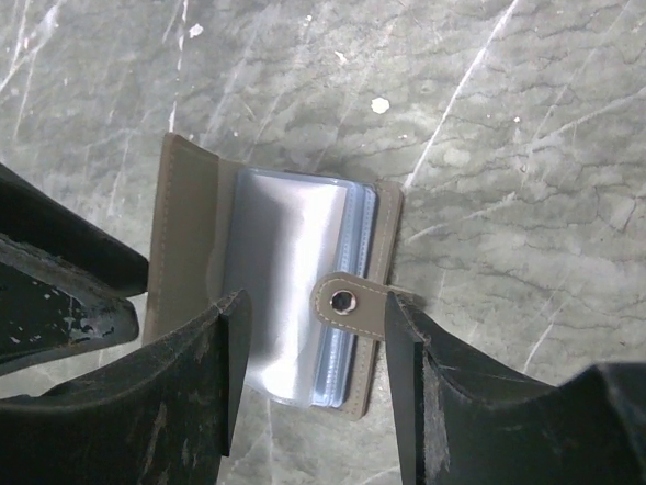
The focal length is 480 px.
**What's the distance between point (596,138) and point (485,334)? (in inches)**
Just about 3.2in.

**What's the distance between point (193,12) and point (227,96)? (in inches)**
Just about 2.0in.

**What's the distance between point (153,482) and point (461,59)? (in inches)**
Just about 6.9in.

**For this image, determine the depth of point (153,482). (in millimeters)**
I'd estimate 71mm.

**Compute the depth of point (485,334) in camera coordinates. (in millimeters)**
I'd estimate 184mm.

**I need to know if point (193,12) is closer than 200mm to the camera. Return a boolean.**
False

